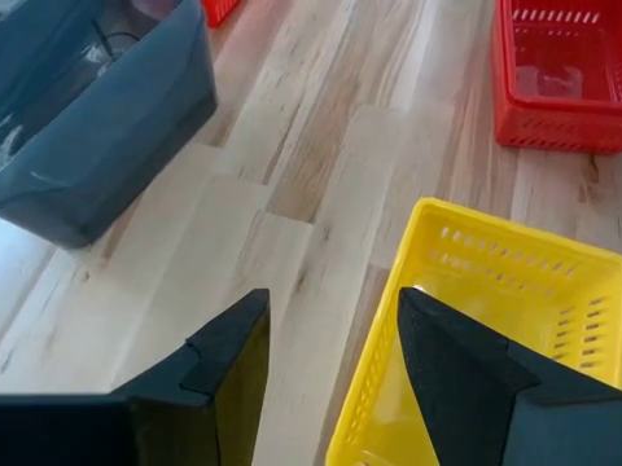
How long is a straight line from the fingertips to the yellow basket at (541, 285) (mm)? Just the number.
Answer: 195
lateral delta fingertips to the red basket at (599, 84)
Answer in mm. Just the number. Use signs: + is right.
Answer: 227
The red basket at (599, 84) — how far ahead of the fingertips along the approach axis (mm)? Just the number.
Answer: 257
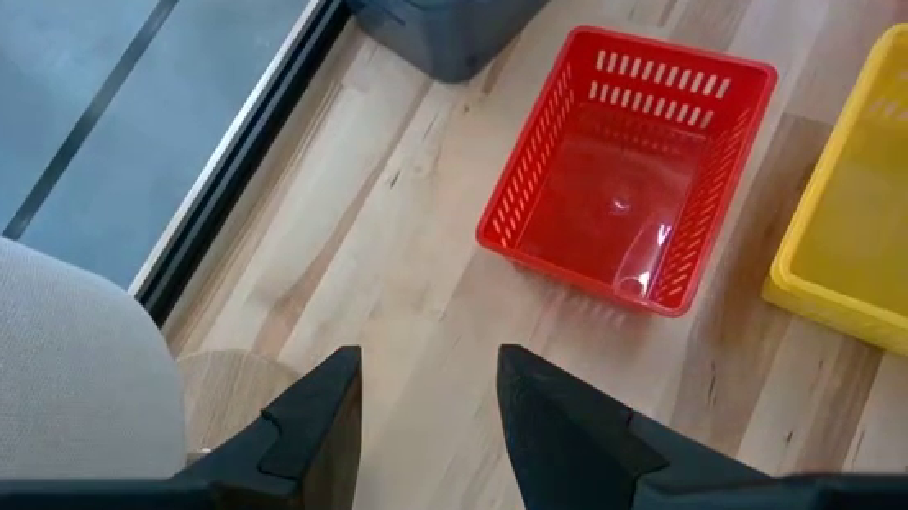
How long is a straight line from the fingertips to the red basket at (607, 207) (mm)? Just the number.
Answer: 268
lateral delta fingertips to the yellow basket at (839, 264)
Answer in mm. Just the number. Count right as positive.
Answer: 242
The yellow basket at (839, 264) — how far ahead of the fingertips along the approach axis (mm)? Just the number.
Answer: 182
